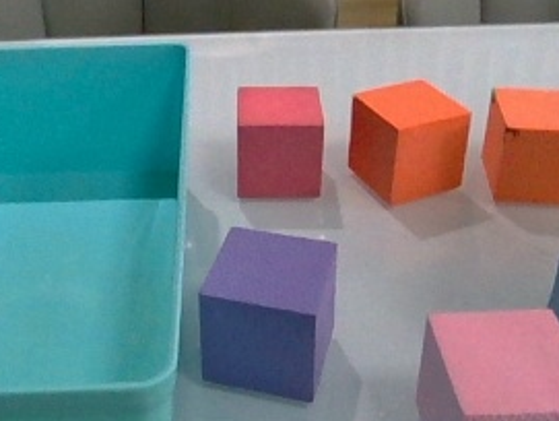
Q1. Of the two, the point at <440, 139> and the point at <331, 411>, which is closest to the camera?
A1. Looks like the point at <331, 411>.

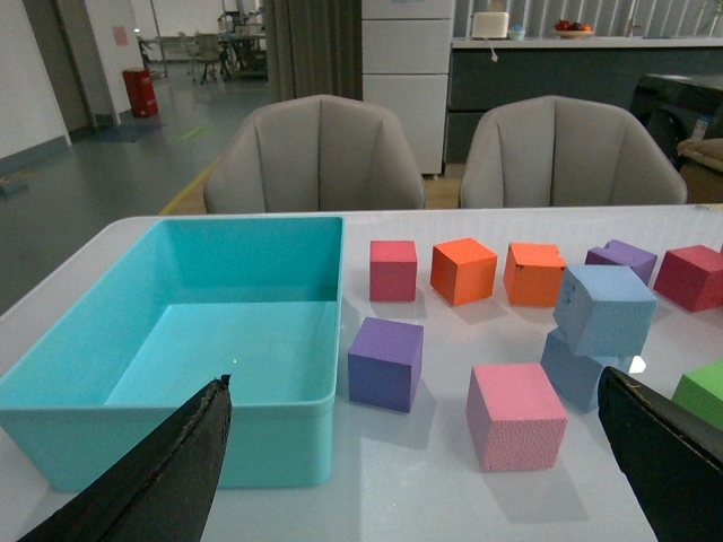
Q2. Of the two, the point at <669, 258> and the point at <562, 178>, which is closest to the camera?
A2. Looks like the point at <669, 258>.

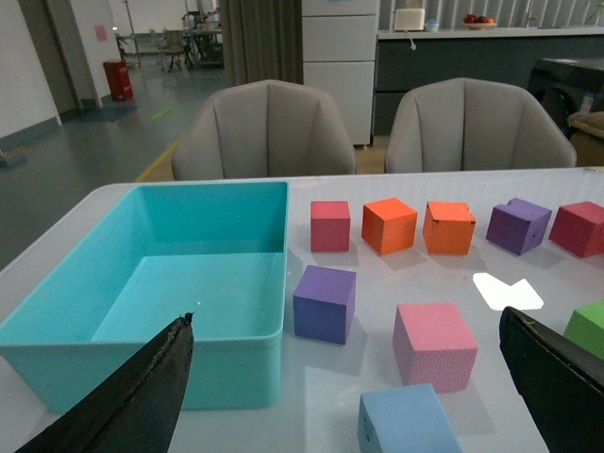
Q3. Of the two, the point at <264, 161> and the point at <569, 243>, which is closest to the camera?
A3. Looks like the point at <569, 243>.

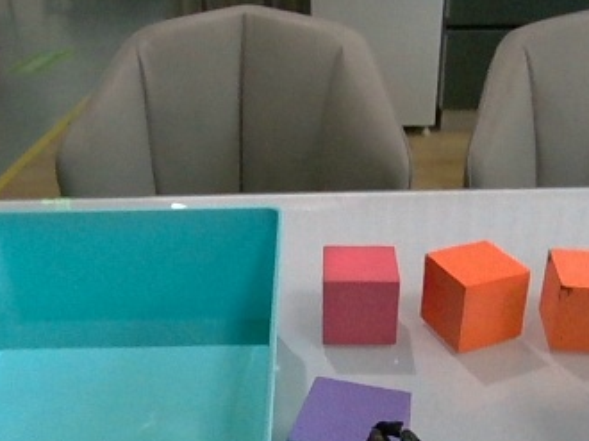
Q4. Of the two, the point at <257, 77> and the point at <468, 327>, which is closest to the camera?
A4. Looks like the point at <468, 327>.

